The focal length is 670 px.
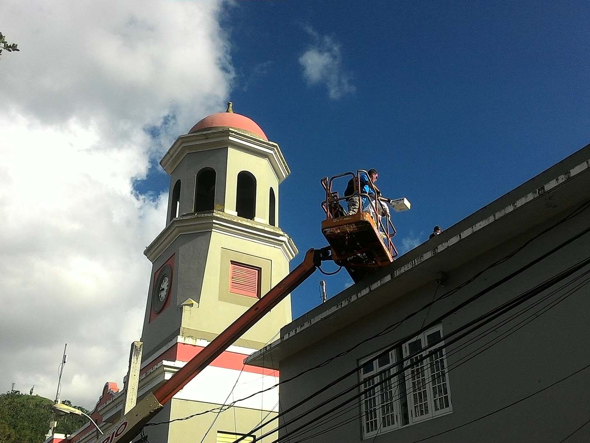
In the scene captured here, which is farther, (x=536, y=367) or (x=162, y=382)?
(x=162, y=382)

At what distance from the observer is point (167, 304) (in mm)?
24859

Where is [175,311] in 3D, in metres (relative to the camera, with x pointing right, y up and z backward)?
(-4.28, -3.21, -24.06)

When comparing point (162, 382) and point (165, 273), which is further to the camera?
point (165, 273)

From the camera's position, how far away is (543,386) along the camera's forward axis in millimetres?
9867

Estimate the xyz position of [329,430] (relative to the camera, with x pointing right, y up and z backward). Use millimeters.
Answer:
(690, -4200, -13586)

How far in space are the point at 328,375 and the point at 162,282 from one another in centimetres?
1332

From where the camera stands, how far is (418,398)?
470 inches

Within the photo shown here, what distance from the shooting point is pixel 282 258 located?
87.7 ft

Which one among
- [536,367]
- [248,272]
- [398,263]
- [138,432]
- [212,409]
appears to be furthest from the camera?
[248,272]

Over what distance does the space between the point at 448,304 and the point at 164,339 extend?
14.4 m

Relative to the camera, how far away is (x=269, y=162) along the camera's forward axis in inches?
1126

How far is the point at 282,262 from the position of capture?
26641 millimetres

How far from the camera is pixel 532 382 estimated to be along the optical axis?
10.1m

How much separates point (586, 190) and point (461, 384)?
3.70 meters

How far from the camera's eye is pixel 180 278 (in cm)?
2478

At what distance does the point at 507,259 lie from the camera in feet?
36.7

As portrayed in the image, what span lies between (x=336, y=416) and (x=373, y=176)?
5056 mm

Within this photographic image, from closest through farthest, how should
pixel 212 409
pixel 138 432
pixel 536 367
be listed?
pixel 536 367 < pixel 138 432 < pixel 212 409

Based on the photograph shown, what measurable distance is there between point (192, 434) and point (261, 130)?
13.7 meters

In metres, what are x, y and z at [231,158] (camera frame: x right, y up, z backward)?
(-2.55, 2.55, -27.19)

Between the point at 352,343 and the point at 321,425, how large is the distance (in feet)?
5.83
